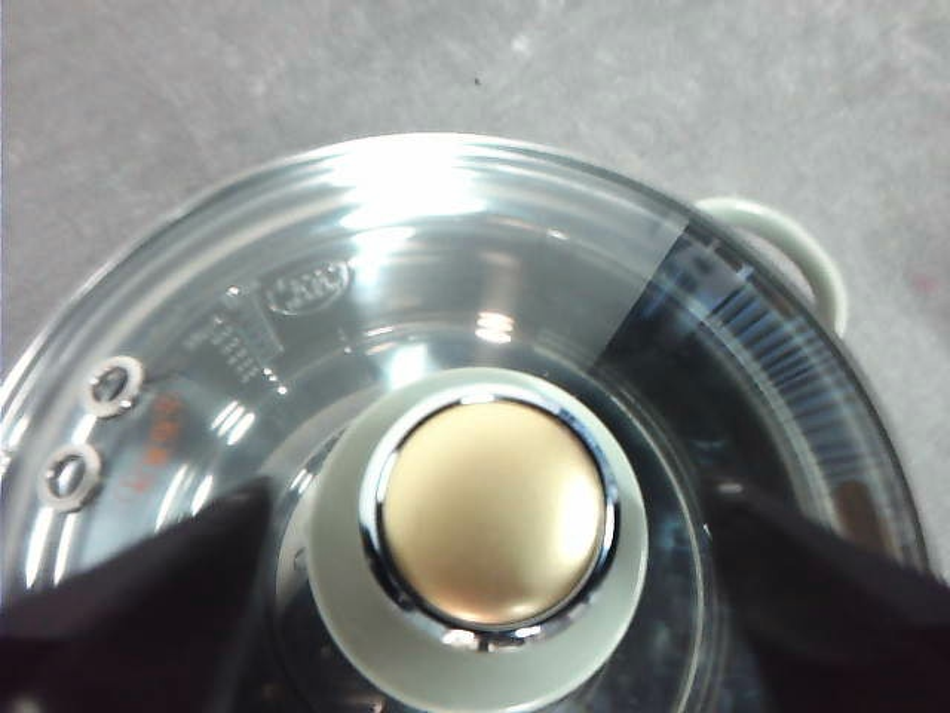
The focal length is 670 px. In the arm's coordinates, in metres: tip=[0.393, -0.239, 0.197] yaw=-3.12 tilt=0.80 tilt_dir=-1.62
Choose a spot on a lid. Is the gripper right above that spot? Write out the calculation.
Lid: at (391, 323)
Where the gripper would land: (485, 493)
Offset right in the image ≈ -0.026 m
Offset up in the image ≈ 0.072 m
Image right, in the arm's axes = (cos(yaw), sin(yaw)) = (cos(-3.12), sin(-3.12)) = (-1.000, -0.022)
Image up, in the arm's axes = (-sin(yaw), cos(yaw)) = (0.022, -1.000)
Move = offset right * image right + offset up * image up = -0.026 * (-1.000, -0.022) + 0.072 * (0.022, -1.000) = (0.028, -0.071) m
New position = tip + move = (0.393, -0.239) + (0.028, -0.071) = (0.421, -0.310) m
Length of the move = sqrt(0.028^2 + (-0.071)^2) = 0.076 m
Lined up (within 0.02 m)? 0.076 >= 0.02, so no
